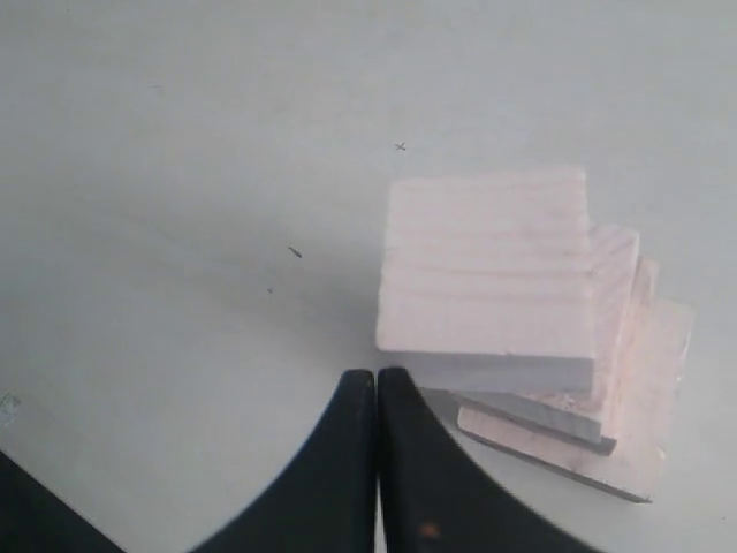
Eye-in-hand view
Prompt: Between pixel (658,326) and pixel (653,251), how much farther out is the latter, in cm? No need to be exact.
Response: around 9 centimetres

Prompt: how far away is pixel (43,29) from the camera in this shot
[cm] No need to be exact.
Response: around 62 centimetres

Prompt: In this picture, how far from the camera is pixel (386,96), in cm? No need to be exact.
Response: around 43 centimetres

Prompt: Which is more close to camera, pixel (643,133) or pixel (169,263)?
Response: pixel (643,133)

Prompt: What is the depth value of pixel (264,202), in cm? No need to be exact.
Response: around 43 centimetres

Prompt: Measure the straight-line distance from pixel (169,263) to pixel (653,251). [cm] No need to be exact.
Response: around 34 centimetres

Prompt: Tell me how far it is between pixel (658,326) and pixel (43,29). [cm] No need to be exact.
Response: around 67 centimetres

